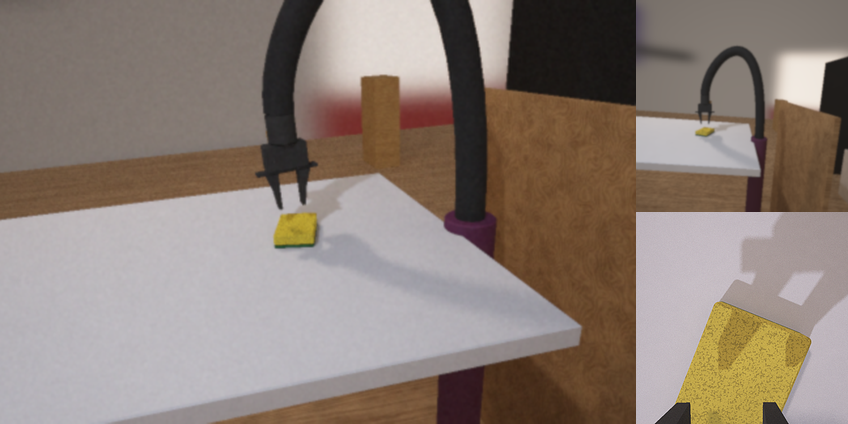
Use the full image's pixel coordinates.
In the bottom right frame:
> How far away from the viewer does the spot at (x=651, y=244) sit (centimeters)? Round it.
It's roughly 16 centimeters from the lens.
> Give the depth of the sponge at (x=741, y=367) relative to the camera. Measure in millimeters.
Depth: 141 millimeters.
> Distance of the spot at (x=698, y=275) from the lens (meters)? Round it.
That's 0.16 meters.
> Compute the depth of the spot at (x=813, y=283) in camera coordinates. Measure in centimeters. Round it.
About 16 centimeters from the camera.
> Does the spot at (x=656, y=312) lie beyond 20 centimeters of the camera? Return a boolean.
False
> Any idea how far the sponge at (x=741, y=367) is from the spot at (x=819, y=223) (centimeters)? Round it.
~12 centimeters
